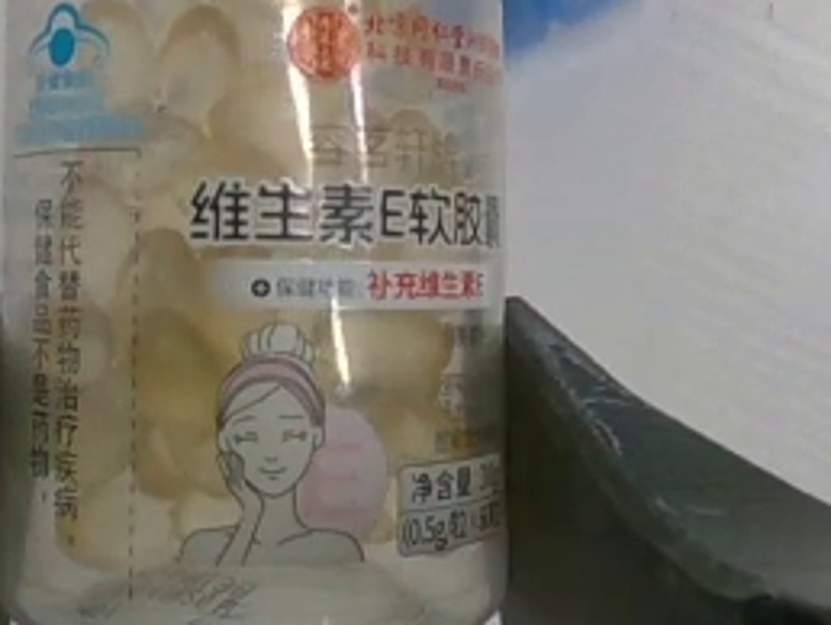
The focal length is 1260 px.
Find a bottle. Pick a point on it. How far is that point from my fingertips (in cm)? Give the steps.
Where the fingertips would meet: at (265, 330), depth ≈ 14.9 cm
Bottle: at (252, 298), depth ≈ 10.6 cm
Ahead = object depth - fingertip depth = 10.6 - 14.9 = -4.3 cm
Right of the fingertips ≈ -0.1 cm
Down from the fingertips ≈ -0.8 cm
Total distance = sqrt(ahead^2 + right^2 + down^2) = sqrt((-4.3)^2 + (-0.1)^2 + (-0.8)^2) = 4.4 cm
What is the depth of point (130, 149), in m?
0.109
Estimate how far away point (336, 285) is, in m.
0.107
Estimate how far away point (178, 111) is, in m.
0.109
